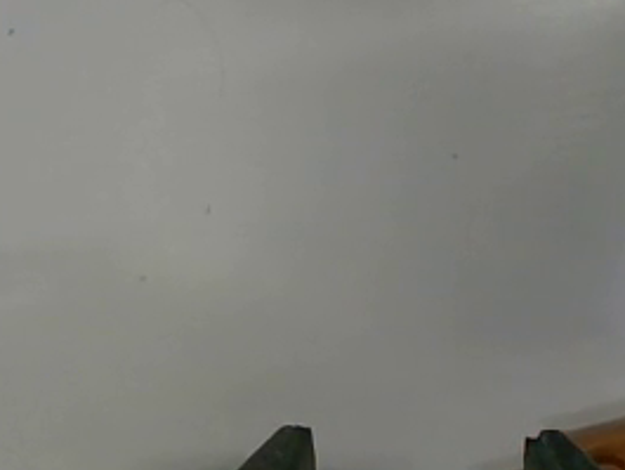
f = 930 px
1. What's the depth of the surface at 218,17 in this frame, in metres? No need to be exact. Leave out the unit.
0.31
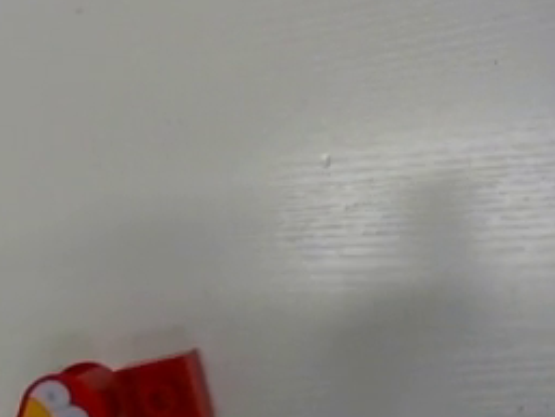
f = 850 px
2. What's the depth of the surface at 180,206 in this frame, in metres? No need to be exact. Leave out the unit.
0.36
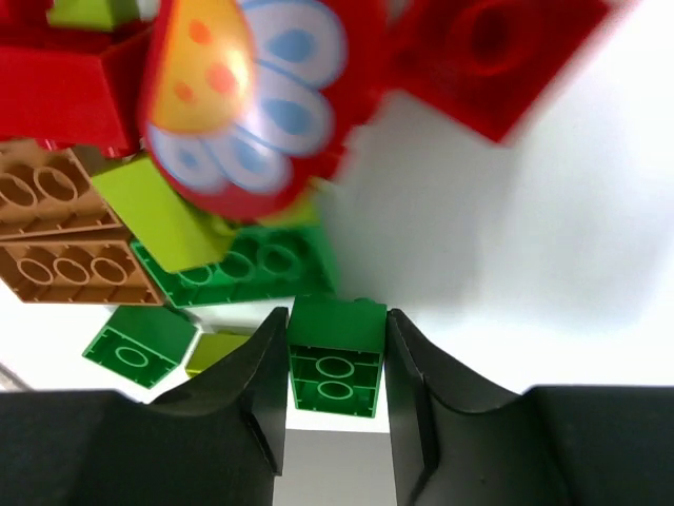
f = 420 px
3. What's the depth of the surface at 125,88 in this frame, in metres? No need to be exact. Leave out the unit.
0.09
